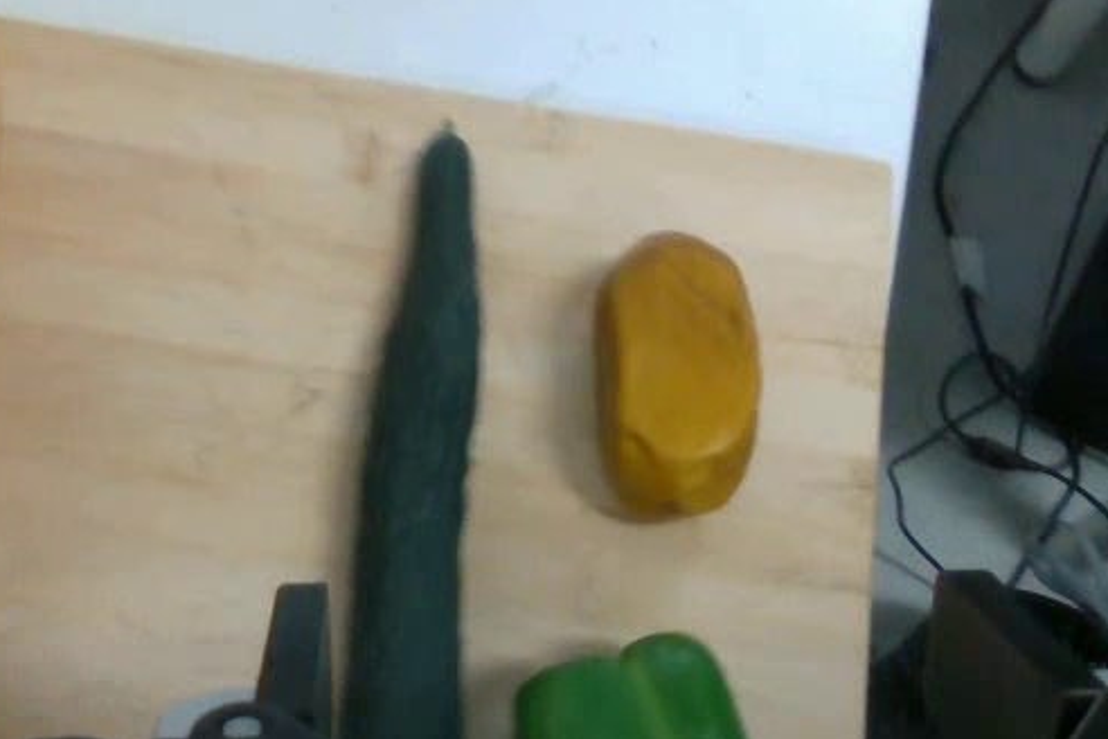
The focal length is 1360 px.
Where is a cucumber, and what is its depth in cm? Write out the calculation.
Position in the image: (415, 490)
Edge pixels: (364, 448), (470, 453)
Size in the image = √((470 − 364)² + (453 − 448)²) = 106 px
Physical size ≈ 3.3 cm
Distance = focal length × physical size / size in the image = 1360 × 3.3 / 106 = 42.3 cm
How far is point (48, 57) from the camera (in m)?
0.50
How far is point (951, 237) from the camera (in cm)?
120.7
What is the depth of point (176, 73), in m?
0.50
